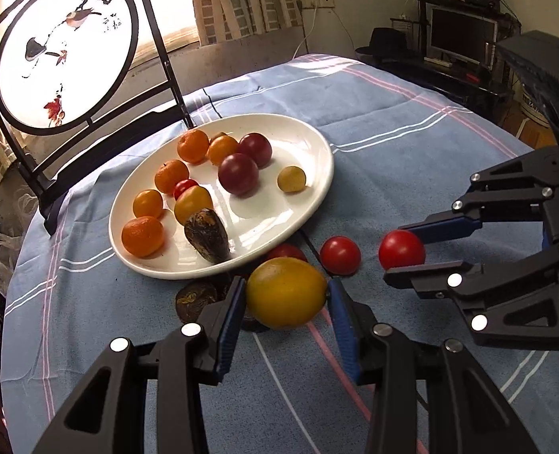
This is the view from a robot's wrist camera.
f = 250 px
Tell me the distance from the viewpoint to the spot at (453, 331). (Unit: cm) Leave out the unit.
12.9

Distance between the spot at (130, 249) and the spot at (138, 295) please
(Unit: cm) Leave out the unit.
4.3

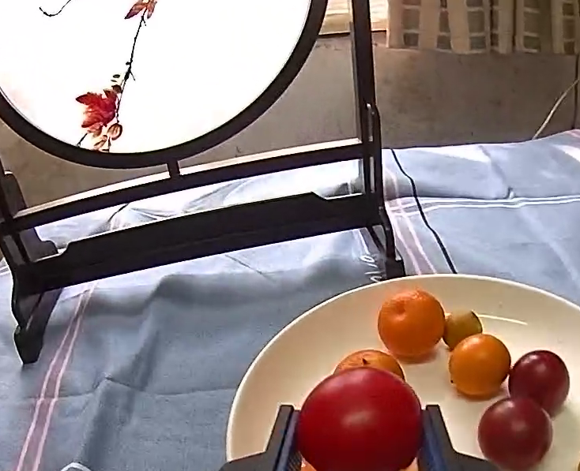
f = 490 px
Tell me the distance from the viewpoint to the spot at (175, 200). (Unit: cm) Leave out the unit.
59.4

Distance between the spot at (175, 200) and the spot at (344, 224) please
(Unit: cm) Leave out the unit.
25.0

